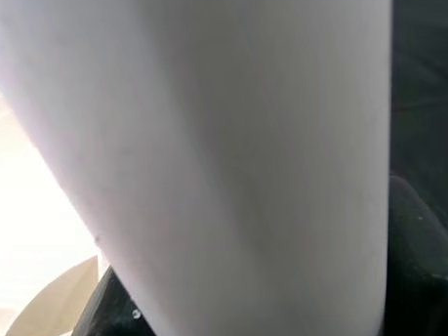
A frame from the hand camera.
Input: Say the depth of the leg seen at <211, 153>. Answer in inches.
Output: Estimated at 2.0 in.
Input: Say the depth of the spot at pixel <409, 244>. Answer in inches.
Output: Estimated at 2.4 in.
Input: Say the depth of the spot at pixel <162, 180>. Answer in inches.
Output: Estimated at 2.1 in.
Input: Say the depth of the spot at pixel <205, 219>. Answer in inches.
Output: Estimated at 2.2 in.
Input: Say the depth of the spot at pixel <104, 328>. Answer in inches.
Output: Estimated at 2.4 in.
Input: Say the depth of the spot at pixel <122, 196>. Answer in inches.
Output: Estimated at 2.3 in.
